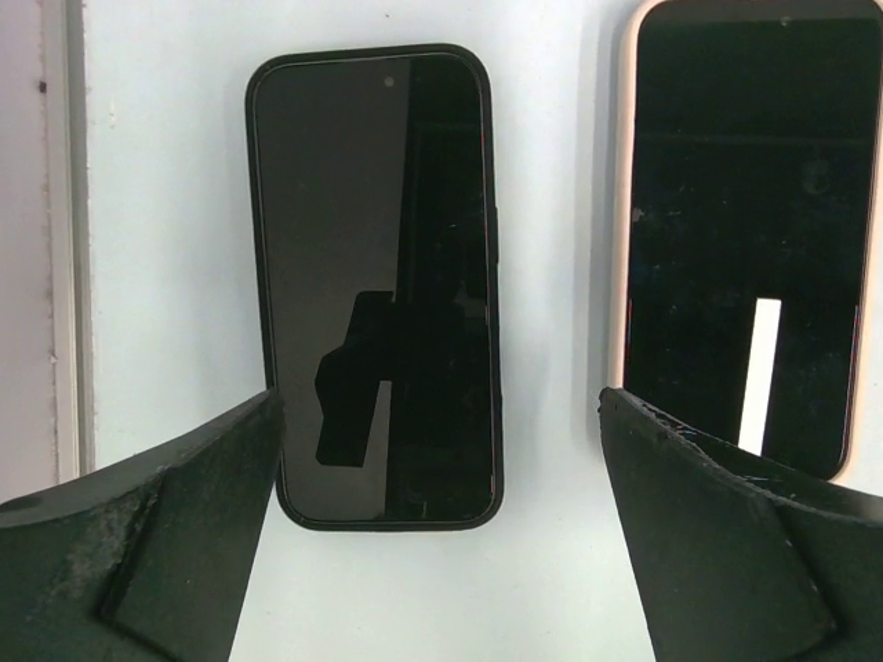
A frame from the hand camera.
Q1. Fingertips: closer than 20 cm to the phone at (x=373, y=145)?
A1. Yep

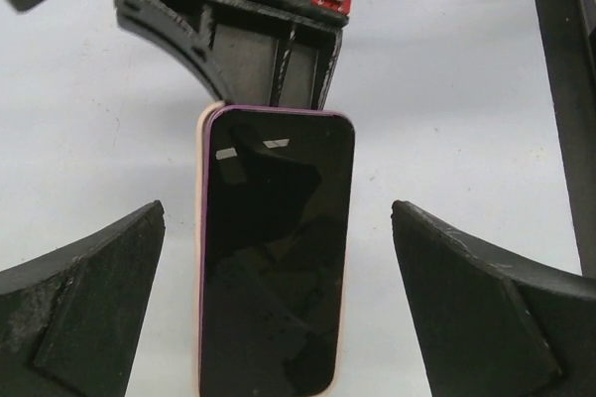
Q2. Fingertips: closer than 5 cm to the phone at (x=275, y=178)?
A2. Yep

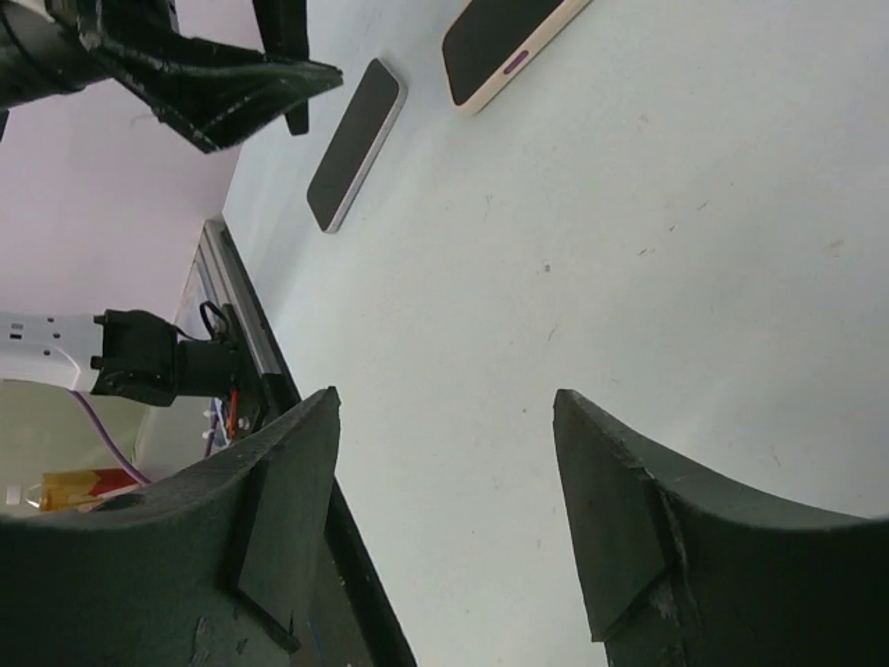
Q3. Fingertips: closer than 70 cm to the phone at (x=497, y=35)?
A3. Yep

